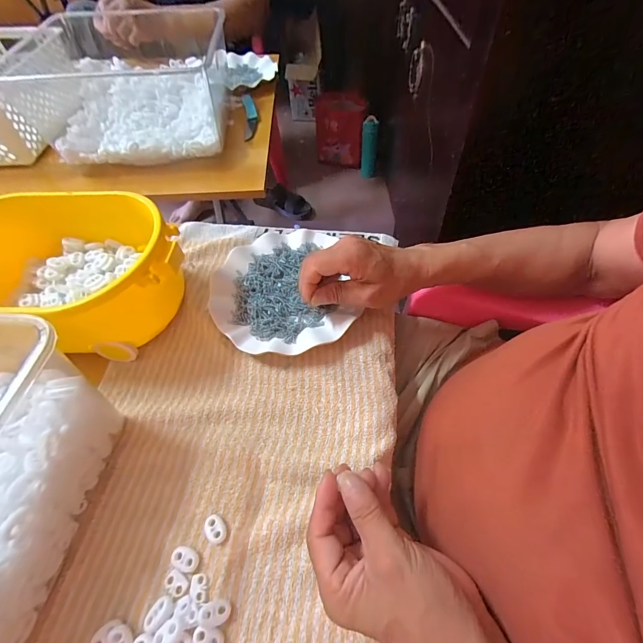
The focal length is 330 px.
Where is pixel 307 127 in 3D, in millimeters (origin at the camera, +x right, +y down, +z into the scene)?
(-61, -943, 1659)

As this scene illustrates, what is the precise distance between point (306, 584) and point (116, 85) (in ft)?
2.704

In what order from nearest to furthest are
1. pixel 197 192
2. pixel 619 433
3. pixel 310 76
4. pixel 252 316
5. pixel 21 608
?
1. pixel 619 433
2. pixel 21 608
3. pixel 252 316
4. pixel 197 192
5. pixel 310 76

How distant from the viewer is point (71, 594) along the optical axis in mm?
267

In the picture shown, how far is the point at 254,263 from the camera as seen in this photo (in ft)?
1.415

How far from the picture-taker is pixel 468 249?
13.84 inches

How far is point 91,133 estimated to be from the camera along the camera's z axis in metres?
0.600

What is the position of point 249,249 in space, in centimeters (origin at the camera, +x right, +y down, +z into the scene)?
(-9.2, -9.2, 44.1)

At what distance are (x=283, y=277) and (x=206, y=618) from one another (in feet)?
1.075

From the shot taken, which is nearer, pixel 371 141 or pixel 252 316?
pixel 252 316

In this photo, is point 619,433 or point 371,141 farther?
point 371,141

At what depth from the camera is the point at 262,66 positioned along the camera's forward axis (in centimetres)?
81.5

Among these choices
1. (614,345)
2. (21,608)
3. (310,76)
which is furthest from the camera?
(310,76)

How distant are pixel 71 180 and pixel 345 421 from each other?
0.631 meters

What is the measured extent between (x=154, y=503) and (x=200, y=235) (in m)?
0.344

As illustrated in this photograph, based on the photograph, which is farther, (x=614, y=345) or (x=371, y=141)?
(x=371, y=141)

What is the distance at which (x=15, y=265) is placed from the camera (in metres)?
0.420

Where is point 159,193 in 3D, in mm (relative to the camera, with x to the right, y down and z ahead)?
(-263, -208, 572)

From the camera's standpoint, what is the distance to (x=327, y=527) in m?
0.225

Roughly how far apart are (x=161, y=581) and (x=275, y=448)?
0.420ft

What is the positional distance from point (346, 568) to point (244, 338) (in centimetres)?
23.1

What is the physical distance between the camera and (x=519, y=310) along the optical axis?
40.7 cm

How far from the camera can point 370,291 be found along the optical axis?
1.069 ft
